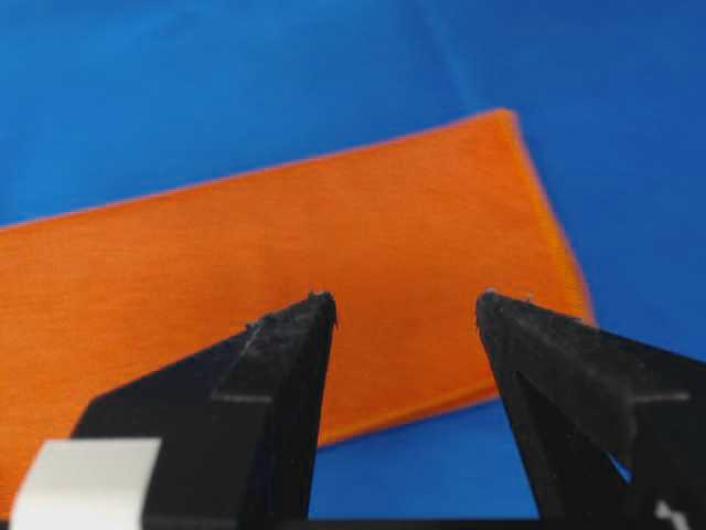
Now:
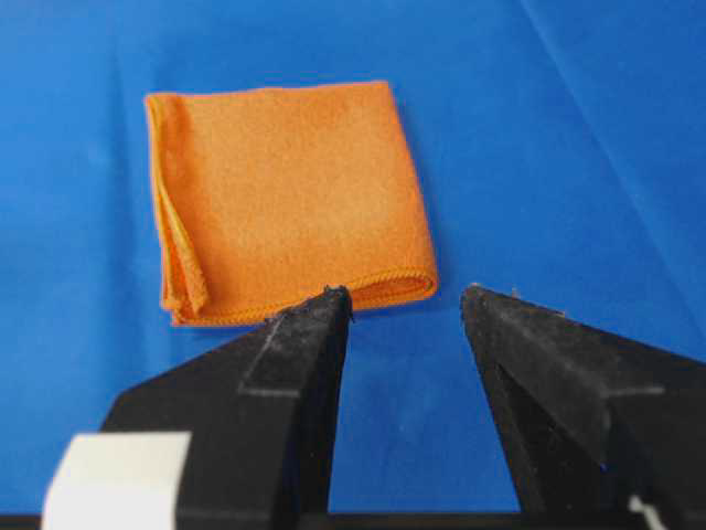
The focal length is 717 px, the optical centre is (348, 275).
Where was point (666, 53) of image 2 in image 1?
[597, 91]
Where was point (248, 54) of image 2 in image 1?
[105, 124]
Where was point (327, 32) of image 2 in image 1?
[199, 86]
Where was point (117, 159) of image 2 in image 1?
out of view
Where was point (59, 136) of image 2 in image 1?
out of view
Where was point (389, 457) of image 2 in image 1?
out of view
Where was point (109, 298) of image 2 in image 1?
out of view
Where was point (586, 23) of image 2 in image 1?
[504, 55]
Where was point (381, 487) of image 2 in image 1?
out of view
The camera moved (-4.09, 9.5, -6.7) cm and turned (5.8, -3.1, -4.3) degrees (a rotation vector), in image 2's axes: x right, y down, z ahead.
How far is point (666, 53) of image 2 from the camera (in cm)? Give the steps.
In image 1: (597, 91)
Lens distortion: small
Corrected for the turn = (597, 91) rotated by (-5.8, 3.1, 4.3) degrees = (647, 184)
Parallax in y = 184 − 53 = 131 px
Pixels from centre = 184 − 275 = -91 px
Depth = (focal length × move down − pixels from centre × move ahead) / parallax = (717 × 9.5 − (-91) × (-6.7)) / 131 = (6811.5 − 609.7) / 131 = 6201.8 / 131 = 47.3 cm
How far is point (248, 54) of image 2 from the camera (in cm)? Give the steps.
In image 1: (105, 124)
Lens distortion: small
Corrected for the turn = (105, 124) rotated by (-5.8, 3.1, 4.3) degrees = (160, 185)
Parallax in y = 185 − 54 = 131 px
Pixels from centre = 185 − 275 = -90 px
Depth = (focal length × move down − pixels from centre × move ahead) / parallax = (717 × 9.5 − (-90) × (-6.7)) / 131 = (6811.5 − 603) / 131 = 6208.5 / 131 = 47.4 cm
